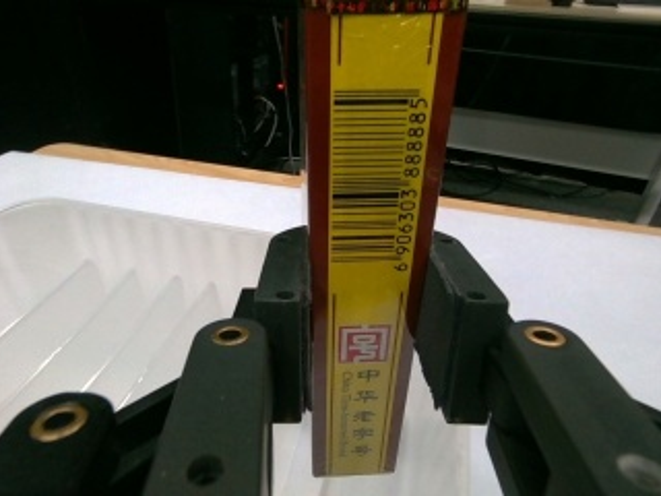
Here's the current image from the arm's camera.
* **the barcode distance from viewpoint (mm):** 79
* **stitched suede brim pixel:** not in view
